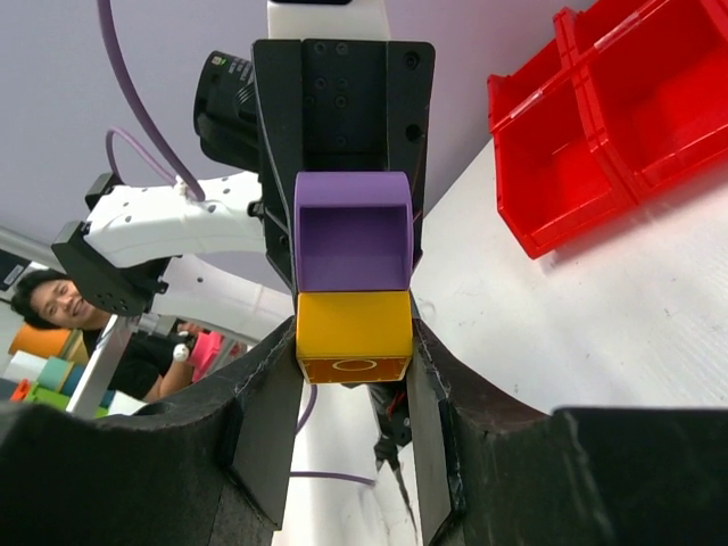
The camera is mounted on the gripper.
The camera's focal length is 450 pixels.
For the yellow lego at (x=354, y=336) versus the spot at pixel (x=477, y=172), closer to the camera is the yellow lego at (x=354, y=336).
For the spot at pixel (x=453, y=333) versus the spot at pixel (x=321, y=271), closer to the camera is the spot at pixel (x=321, y=271).
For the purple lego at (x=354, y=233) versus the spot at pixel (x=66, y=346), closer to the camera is the purple lego at (x=354, y=233).
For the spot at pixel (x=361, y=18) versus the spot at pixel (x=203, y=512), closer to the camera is the spot at pixel (x=203, y=512).
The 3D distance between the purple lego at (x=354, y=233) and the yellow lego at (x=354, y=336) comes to 3.0cm.
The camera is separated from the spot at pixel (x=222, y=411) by 7.3cm.
